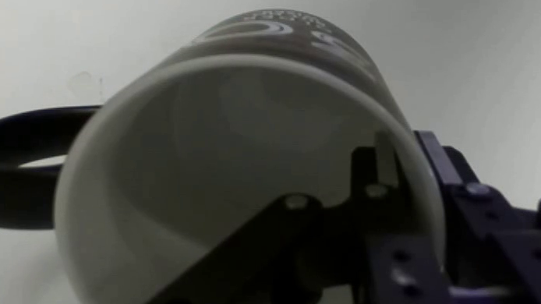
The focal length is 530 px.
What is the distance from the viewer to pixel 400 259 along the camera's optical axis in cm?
9.6

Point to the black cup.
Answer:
(266,27)

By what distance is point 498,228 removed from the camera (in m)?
0.111

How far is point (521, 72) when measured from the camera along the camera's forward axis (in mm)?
253

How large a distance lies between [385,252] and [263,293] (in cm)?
2.5

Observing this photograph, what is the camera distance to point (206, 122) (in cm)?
20.1

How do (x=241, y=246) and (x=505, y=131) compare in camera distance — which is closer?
(x=241, y=246)

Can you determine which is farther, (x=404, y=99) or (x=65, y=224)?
(x=404, y=99)

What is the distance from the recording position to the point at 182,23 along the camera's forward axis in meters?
0.260

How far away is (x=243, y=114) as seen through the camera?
0.677ft

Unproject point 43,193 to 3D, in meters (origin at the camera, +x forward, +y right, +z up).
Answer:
(0.157, -0.064, -0.011)

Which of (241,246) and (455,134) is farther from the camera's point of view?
(455,134)

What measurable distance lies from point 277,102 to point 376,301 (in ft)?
0.423

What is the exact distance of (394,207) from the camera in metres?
0.117

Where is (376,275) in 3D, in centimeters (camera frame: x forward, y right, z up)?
(9.2, 1.8, -2.1)

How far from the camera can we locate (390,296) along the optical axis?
3.40 inches

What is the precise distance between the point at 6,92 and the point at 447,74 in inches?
8.76
